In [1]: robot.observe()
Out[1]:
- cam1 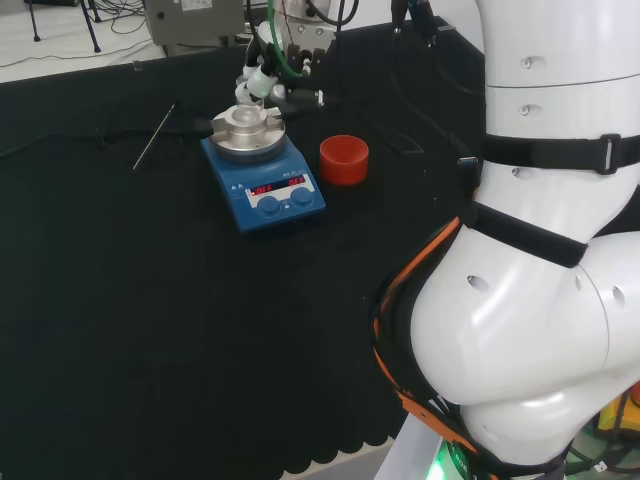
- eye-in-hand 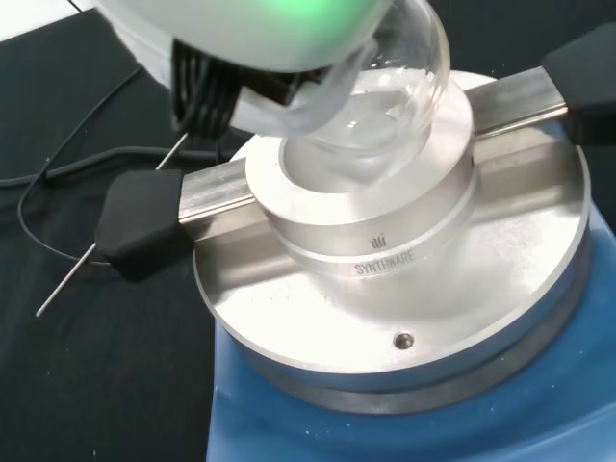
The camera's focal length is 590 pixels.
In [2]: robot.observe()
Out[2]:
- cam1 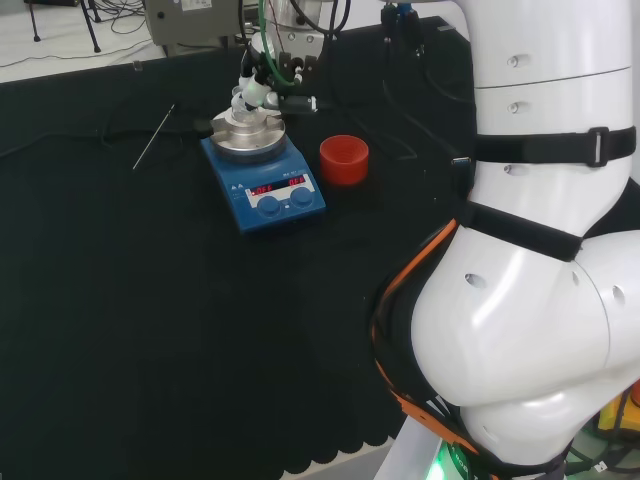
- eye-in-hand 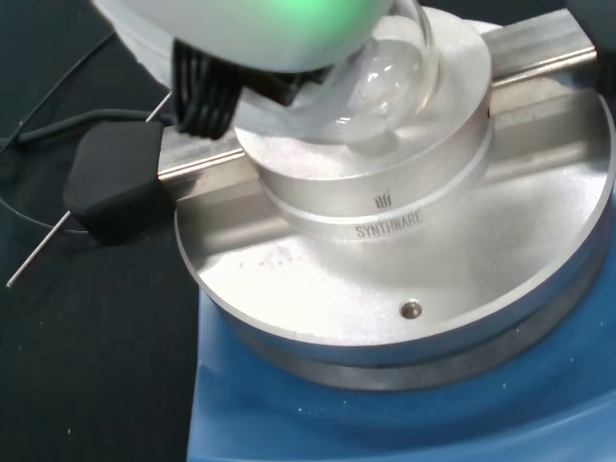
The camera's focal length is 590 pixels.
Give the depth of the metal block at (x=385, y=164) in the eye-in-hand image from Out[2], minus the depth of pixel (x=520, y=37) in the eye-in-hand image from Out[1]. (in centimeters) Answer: -25.0
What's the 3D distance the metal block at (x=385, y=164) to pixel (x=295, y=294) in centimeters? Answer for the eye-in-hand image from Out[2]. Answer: 4.5
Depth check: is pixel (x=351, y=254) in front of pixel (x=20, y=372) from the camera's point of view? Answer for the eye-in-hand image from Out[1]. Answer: Yes
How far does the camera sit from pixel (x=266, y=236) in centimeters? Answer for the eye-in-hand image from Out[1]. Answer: 21.7
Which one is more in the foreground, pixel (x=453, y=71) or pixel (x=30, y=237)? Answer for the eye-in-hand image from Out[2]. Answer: pixel (x=453, y=71)
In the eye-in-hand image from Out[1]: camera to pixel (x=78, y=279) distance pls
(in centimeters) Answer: 37.4
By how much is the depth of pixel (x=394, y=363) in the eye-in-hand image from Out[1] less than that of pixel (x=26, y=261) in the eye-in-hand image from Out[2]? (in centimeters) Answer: 17.6
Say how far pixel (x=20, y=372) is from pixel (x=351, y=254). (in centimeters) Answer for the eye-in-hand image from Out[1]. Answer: 24.4
